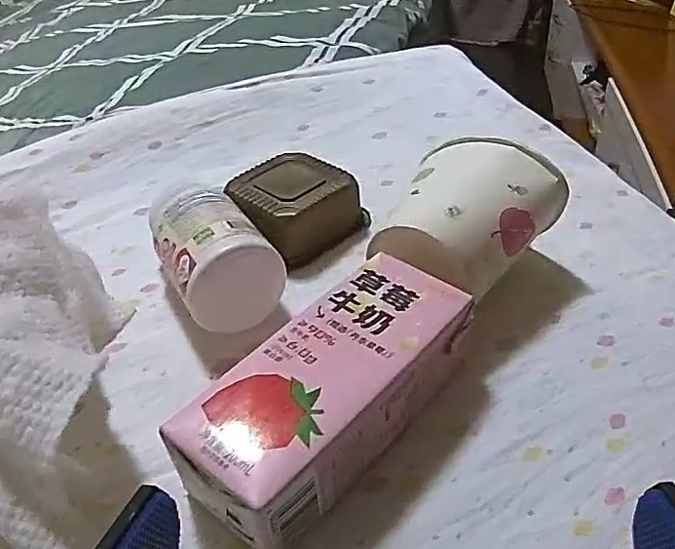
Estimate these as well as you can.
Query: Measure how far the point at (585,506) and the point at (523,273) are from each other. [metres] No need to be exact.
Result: ~0.14 metres
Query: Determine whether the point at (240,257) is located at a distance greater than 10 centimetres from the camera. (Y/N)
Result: Y.
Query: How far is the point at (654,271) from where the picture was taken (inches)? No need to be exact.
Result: It's roughly 12 inches from the lens.
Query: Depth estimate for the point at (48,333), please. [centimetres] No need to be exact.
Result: Roughly 20 centimetres.
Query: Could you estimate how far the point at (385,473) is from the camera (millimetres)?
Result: Its depth is about 214 millimetres.
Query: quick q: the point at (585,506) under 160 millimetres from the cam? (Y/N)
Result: N.
